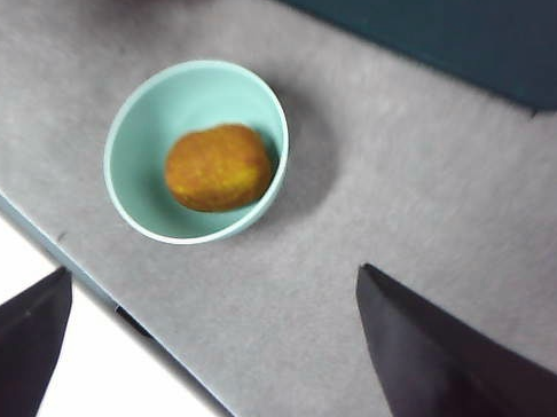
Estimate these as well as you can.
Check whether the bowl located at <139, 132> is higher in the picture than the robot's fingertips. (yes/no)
Yes
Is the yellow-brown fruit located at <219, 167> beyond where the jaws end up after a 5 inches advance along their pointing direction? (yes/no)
Yes
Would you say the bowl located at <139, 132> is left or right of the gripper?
Left
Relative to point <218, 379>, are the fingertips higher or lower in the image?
Higher
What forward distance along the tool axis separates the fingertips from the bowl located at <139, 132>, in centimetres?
23.1 centimetres
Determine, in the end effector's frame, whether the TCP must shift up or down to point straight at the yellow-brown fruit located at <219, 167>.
Down
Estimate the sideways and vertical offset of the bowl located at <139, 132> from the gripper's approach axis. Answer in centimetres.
5.2 centimetres left, then 3.8 centimetres down
